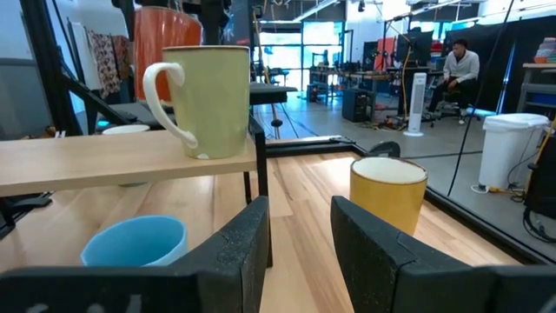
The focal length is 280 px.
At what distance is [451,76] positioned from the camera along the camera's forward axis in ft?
12.484

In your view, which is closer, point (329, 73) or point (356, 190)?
point (356, 190)

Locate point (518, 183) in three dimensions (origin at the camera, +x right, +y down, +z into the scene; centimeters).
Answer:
(211.9, 23.0, 243.2)

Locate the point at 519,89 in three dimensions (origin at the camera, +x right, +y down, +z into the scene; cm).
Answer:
(305.5, -84.9, 349.5)

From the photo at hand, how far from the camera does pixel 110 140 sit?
41.7 cm

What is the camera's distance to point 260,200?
100 millimetres

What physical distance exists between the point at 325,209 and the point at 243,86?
0.936ft

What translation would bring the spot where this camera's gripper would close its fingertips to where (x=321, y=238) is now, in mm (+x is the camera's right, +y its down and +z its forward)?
(57, 102, 309)

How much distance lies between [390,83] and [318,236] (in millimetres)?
4316

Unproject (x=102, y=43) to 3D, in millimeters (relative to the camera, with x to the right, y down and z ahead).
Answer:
(-2738, -1799, 4372)

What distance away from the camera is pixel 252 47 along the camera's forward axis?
3.395ft

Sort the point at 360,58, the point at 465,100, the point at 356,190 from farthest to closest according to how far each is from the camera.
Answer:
the point at 360,58 > the point at 465,100 > the point at 356,190

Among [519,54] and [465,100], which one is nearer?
[519,54]

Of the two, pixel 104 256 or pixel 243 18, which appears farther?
pixel 243 18

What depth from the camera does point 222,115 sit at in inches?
11.88

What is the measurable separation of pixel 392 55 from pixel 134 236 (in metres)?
4.403

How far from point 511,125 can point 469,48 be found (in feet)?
7.293

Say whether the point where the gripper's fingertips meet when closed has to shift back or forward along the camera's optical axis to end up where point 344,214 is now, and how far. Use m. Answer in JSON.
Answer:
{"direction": "back", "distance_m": 0.021}

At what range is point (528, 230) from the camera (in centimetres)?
184.1

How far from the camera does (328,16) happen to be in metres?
4.456

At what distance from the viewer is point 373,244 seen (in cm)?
7.0

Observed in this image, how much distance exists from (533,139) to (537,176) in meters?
0.525

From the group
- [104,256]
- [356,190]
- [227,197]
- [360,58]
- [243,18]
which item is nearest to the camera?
[104,256]

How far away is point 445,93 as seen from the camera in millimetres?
3896

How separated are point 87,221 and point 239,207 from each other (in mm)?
254

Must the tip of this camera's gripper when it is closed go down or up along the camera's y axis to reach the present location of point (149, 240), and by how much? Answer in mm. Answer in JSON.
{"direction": "down", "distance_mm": 67}

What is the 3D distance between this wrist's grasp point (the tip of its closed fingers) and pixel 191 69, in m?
0.220
